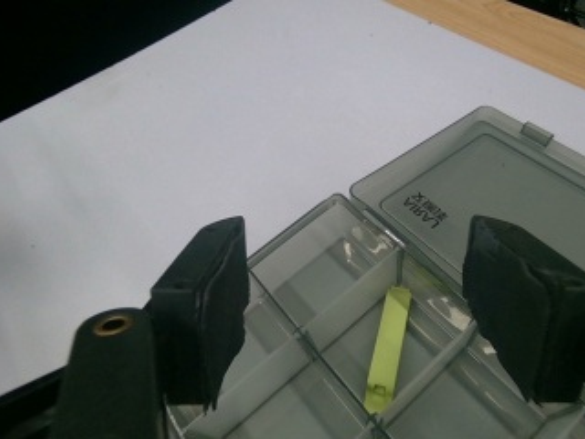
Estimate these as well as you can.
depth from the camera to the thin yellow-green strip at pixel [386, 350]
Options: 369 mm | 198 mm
198 mm
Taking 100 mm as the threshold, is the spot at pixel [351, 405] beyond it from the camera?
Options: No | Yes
Yes
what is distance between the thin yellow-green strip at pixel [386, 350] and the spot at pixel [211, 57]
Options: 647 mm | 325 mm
325 mm
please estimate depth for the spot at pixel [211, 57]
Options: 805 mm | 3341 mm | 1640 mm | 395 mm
395 mm
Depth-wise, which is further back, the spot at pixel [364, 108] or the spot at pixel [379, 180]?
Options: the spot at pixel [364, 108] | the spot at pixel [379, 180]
the spot at pixel [364, 108]
